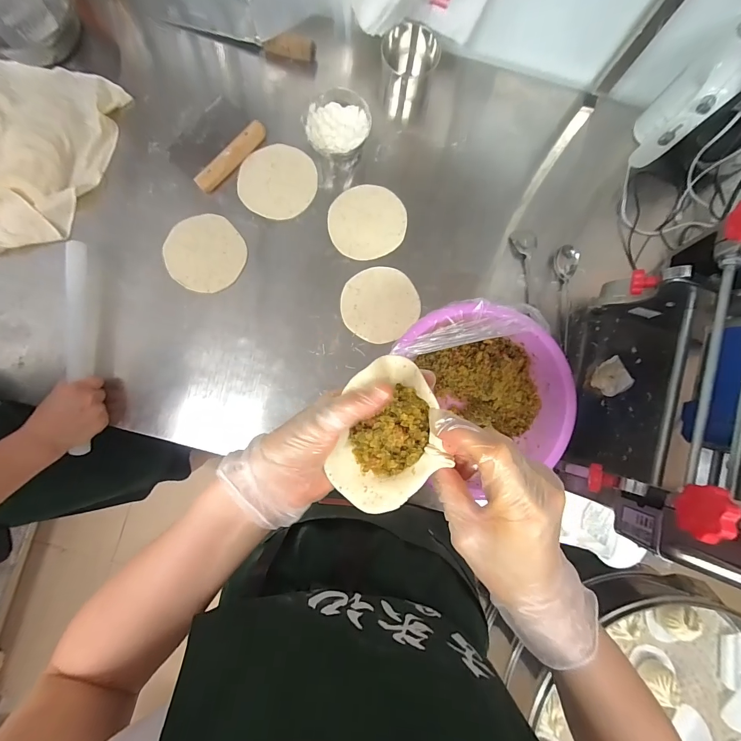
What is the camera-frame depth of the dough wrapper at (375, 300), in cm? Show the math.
Edge pixels: (339, 305), (421, 305)
Actual size across the line of sight ≈ 13.9 cm
Size in the image = 421 - 339 = 82 px
Focal length ≈ 360 px
Distance from the camera = focal length · actual size / size in the image = 360 · 13.9 / 82 = 61.0 cm
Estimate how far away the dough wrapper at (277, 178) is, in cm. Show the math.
Edge pixels: (236, 182), (318, 182)
Actual size across the line of sight ≈ 13.9 cm
Size in the image = 318 - 236 = 82 px
Distance from the camera = focal length · actual size / size in the image = 360 · 13.9 / 82 = 61.0 cm
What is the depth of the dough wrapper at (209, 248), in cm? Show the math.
Edge pixels: (161, 253), (247, 253)
Actual size across the line of sight ≈ 14.5 cm
Size in the image = 247 - 161 = 86 px
Distance from the camera = focal length · actual size / size in the image = 360 · 14.5 / 86 = 60.7 cm
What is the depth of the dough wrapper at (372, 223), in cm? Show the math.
Edge pixels: (326, 222), (407, 222)
Actual size across the line of sight ≈ 14.0 cm
Size in the image = 407 - 326 = 81 px
Distance from the camera = focal length · actual size / size in the image = 360 · 14.0 / 81 = 62.2 cm
